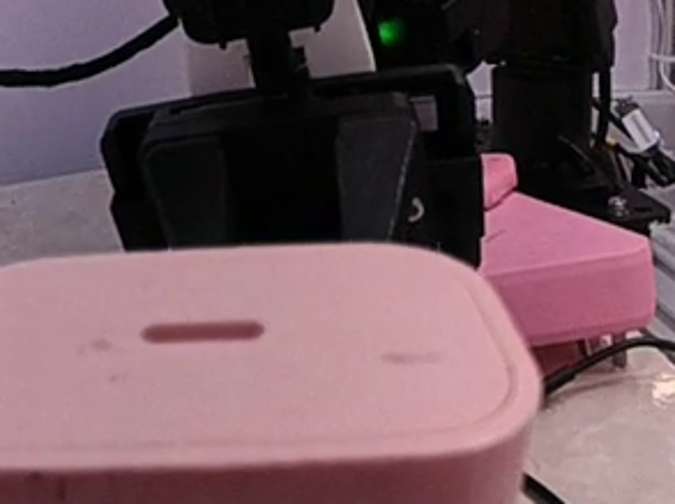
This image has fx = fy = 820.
[INFO] further back: the point at (x=33, y=28) or the point at (x=602, y=502): The point at (x=33, y=28).
[INFO] deeper of the point at (x=607, y=70) and the point at (x=307, y=93): The point at (x=607, y=70).
[INFO] lens-to-point at (x=623, y=385) distance: 28.8 centimetres.
[INFO] distance from the point at (x=332, y=265) to the point at (x=607, y=70): 44.0 centimetres.
[INFO] the point at (x=332, y=265) distance from viewpoint: 5.8 centimetres.
[INFO] camera range to the point at (x=337, y=111): 19.7 centimetres.
